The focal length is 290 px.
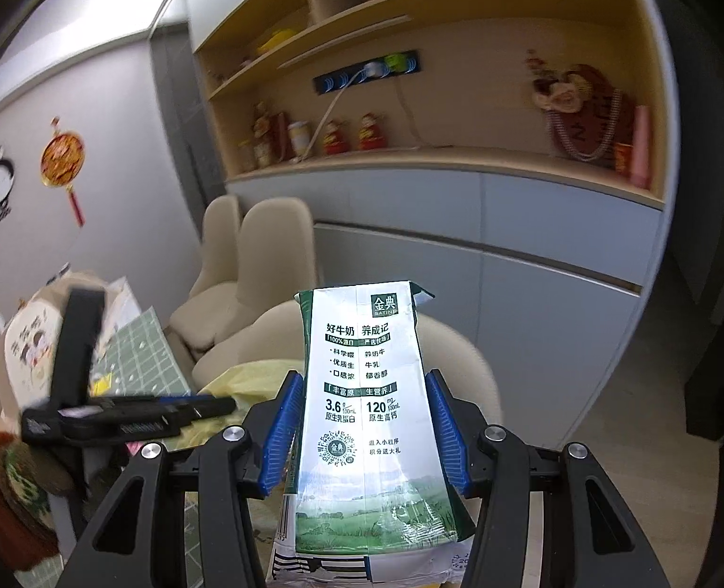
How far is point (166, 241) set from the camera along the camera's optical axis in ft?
6.089

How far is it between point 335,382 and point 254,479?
0.055 m

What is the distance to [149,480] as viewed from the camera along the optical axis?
47mm

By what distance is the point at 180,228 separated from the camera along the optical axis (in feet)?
6.283

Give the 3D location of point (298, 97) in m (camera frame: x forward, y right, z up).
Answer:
(1.086, -0.286, 0.893)

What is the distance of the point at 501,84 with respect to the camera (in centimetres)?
61.8

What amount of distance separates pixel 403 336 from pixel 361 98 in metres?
1.100

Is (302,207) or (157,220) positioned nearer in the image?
(302,207)

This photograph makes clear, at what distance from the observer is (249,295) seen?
1093 millimetres

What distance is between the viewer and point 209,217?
1.335m

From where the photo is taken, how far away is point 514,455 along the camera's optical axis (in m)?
0.062

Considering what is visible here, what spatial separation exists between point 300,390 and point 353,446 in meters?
0.030

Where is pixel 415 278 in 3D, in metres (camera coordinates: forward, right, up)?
(0.852, 0.159, 0.047)

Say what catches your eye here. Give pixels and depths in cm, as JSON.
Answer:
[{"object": "green-and-white milk carton", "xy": [368, 389], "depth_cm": 10.8}]

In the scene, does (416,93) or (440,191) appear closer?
(440,191)

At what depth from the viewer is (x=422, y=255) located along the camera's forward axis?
31.27 inches

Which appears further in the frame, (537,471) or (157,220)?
(157,220)

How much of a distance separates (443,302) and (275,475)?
2.651ft
